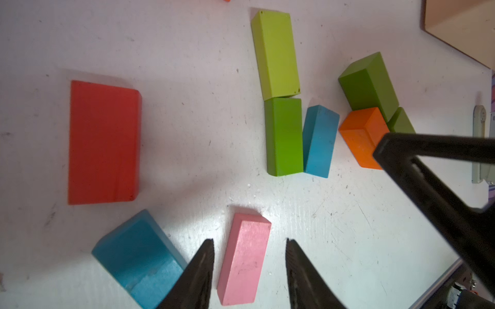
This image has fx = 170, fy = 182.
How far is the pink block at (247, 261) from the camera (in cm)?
13.5
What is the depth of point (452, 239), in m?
0.082
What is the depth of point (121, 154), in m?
0.097
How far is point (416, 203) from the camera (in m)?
0.093
